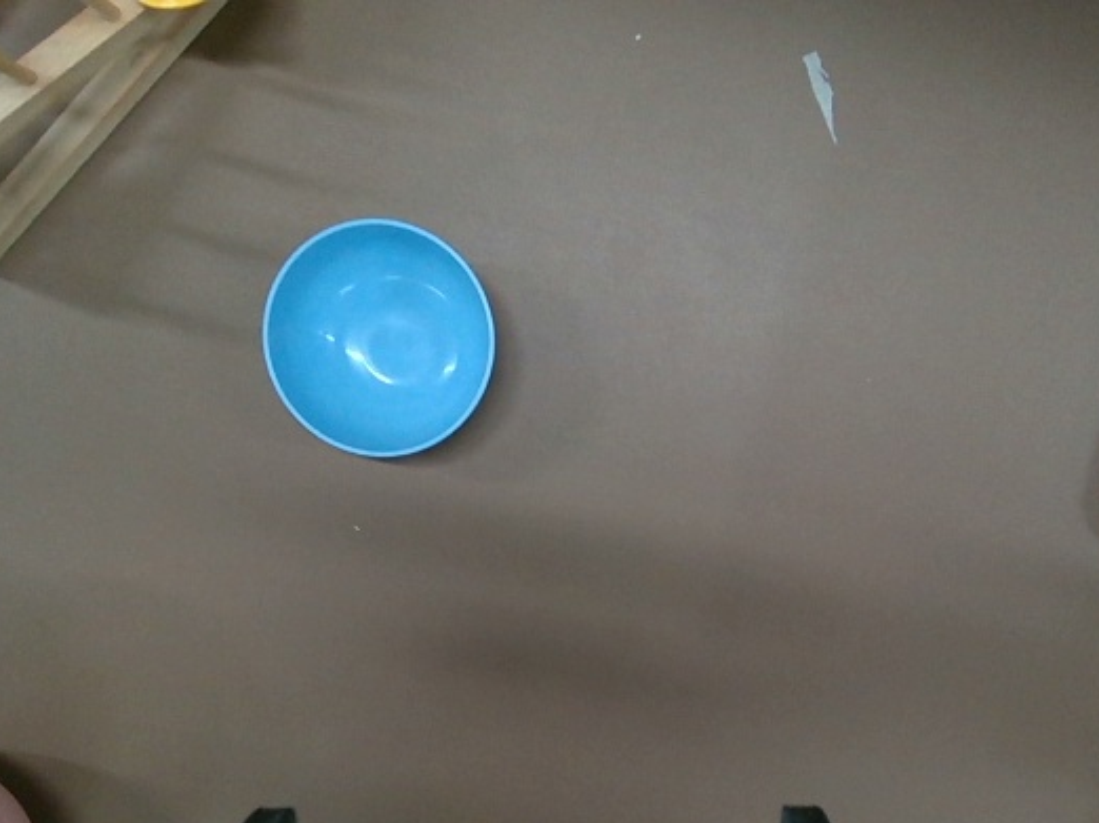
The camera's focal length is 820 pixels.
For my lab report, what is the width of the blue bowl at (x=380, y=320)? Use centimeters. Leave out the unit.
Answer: 13.3
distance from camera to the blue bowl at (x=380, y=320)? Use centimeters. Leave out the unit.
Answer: 50.3
